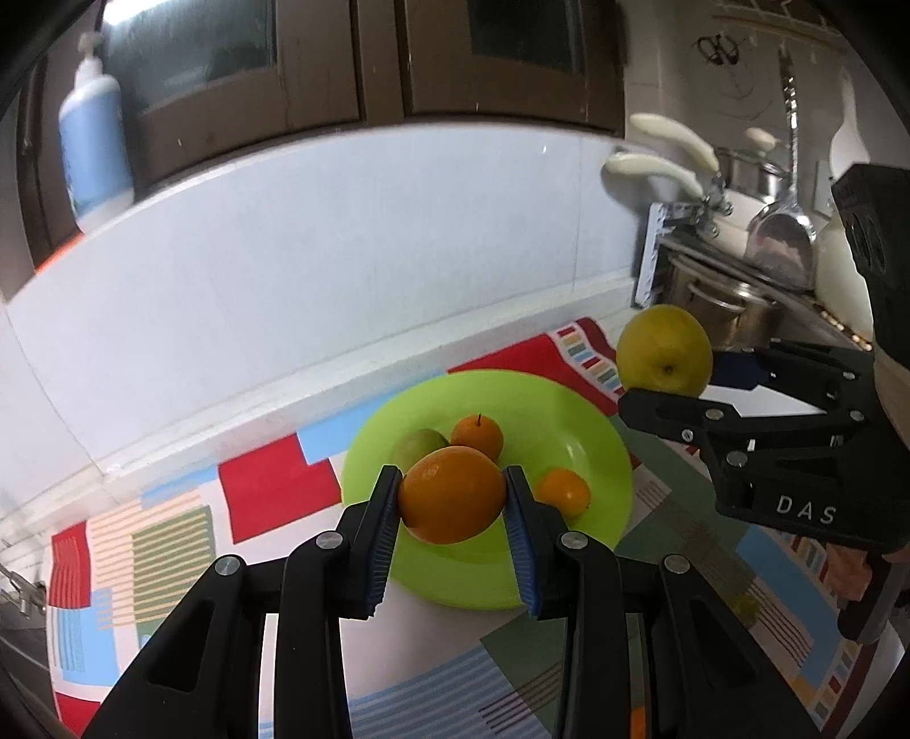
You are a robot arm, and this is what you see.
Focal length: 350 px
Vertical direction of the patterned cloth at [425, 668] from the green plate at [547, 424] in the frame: down
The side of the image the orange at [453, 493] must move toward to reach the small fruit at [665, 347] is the right.
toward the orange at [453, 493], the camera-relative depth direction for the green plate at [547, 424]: closer
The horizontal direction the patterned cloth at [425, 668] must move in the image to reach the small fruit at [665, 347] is right.
